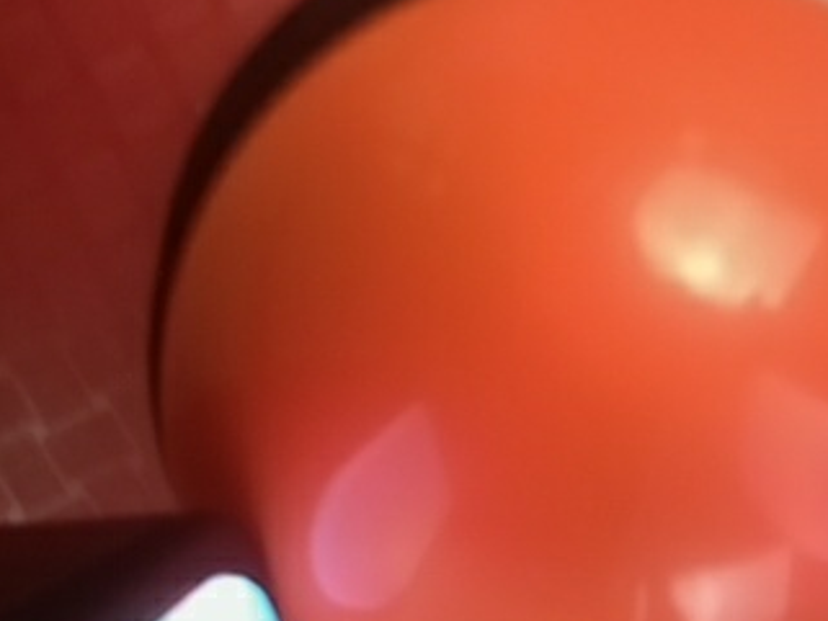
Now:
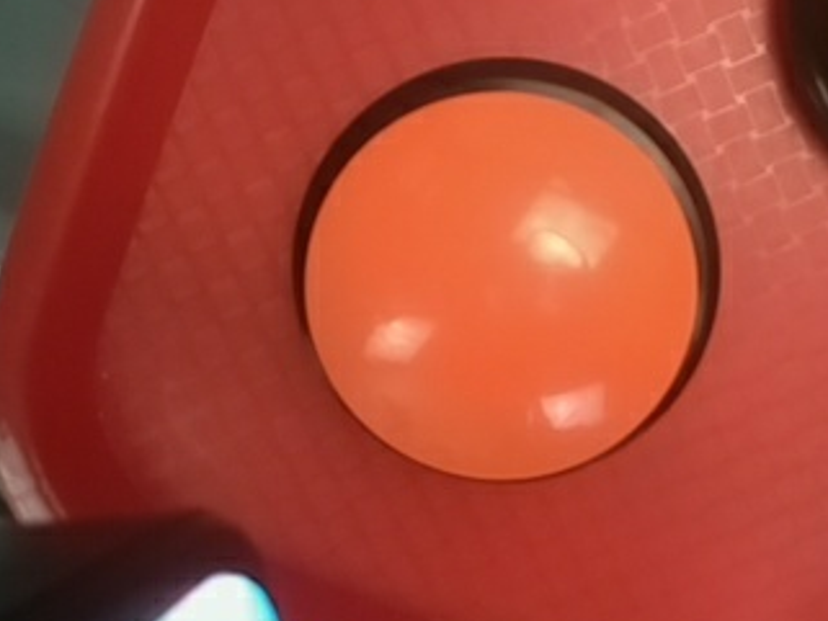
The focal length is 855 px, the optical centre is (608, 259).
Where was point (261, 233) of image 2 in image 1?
[101, 261]
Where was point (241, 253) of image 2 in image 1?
[64, 302]
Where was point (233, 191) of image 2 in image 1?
[39, 181]
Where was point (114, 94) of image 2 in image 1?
out of view
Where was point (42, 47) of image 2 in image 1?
out of view
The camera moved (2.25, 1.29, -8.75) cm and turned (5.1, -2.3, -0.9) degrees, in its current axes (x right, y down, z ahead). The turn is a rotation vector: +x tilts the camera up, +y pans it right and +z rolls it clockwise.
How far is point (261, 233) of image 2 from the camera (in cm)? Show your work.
Same point in image 1: (101, 261)
Lens distortion: too large to triangulate
Estimated depth ≈ 17.8 cm
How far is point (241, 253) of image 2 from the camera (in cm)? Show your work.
Same point in image 1: (64, 302)
Lens distortion: too large to triangulate
Estimated depth ≈ 17.8 cm
